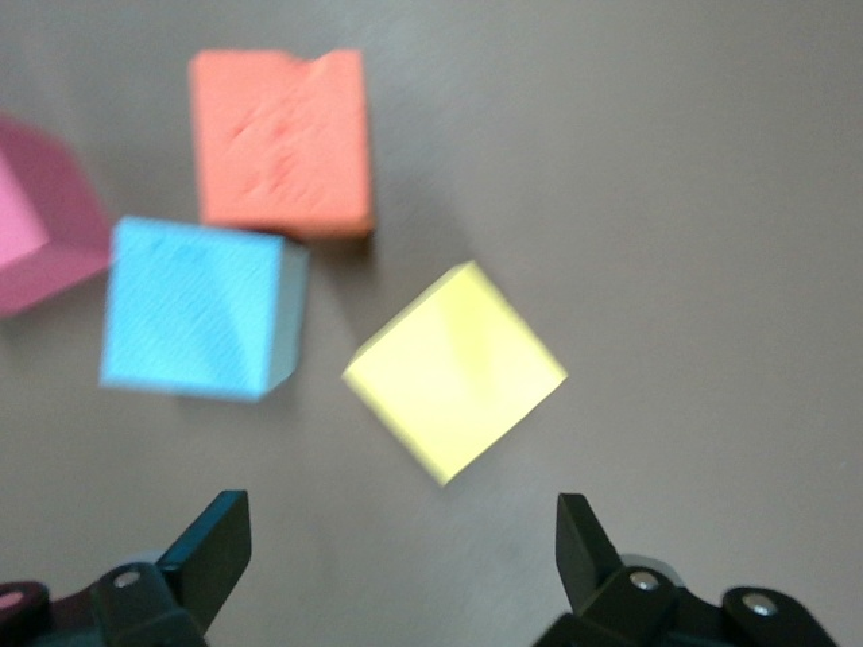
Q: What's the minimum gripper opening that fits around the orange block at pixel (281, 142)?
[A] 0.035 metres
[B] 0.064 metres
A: [B] 0.064 metres
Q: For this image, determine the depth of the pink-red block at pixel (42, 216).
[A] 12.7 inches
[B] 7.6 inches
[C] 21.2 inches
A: [B] 7.6 inches
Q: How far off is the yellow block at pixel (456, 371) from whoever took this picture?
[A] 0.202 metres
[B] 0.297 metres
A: [A] 0.202 metres
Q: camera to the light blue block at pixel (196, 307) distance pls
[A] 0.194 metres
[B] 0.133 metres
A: [A] 0.194 metres
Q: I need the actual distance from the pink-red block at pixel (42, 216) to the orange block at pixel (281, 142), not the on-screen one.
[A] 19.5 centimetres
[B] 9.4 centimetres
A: [B] 9.4 centimetres
